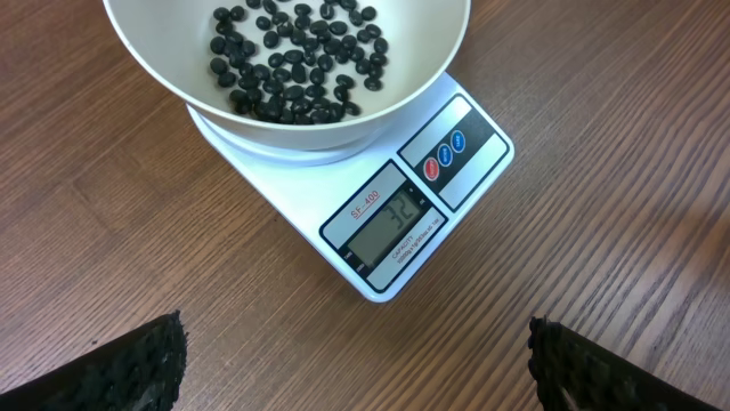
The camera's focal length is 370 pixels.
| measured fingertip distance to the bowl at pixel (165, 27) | 0.19 m. |
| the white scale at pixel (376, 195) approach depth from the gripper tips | 0.14 m. |
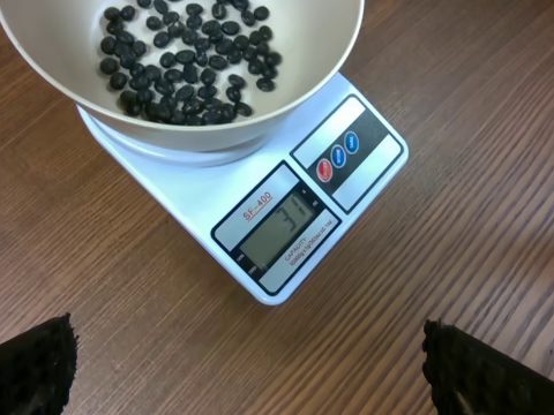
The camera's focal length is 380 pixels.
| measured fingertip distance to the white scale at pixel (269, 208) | 0.14 m. |
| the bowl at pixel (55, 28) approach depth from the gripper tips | 0.14 m. |
